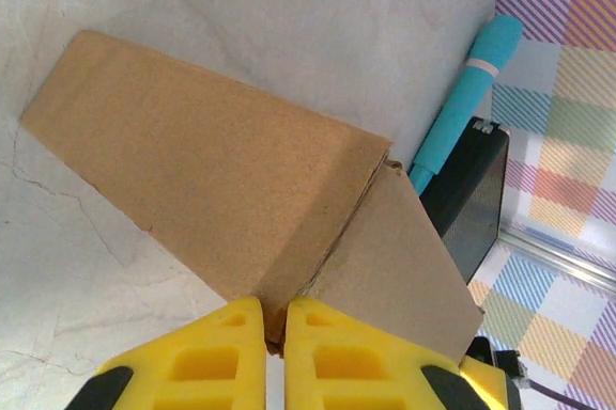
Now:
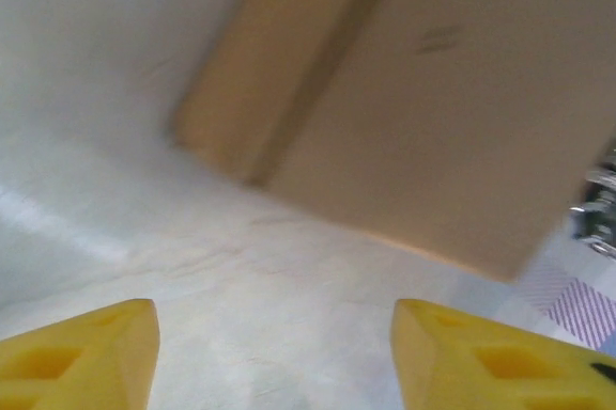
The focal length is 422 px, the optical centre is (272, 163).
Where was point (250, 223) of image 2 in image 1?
[59, 333]
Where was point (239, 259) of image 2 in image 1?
[48, 366]
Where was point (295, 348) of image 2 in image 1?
out of view
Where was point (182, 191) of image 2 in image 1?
out of view
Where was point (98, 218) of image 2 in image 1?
out of view
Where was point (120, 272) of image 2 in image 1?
out of view
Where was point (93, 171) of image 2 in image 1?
out of view
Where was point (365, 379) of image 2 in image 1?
out of view
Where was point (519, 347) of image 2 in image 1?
on the gripper
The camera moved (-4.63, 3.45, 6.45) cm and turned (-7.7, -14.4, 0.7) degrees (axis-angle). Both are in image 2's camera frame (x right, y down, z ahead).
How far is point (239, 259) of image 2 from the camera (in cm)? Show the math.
Match in image 1: (48, 366)
Lens distortion: small
Without the rotation = (48, 366) rotated by (7.7, 14.4, -0.7) degrees = (179, 287)
Parallax in x = 179 - 239 = -60 px
Pixels from centre = 179 - 272 = -93 px
Depth = (focal length * move right - pixels from centre * move ahead) / parallax = (422 * (-4.63) - (-93) * 6.45) / (-60) = (-1953.86 - (-599.85)) / (-60) = -1354.01 / (-60) = 22.6 cm
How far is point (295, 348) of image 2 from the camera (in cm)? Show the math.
Match in image 1: out of view, so can't triangulate
Depth: about 29.2 cm
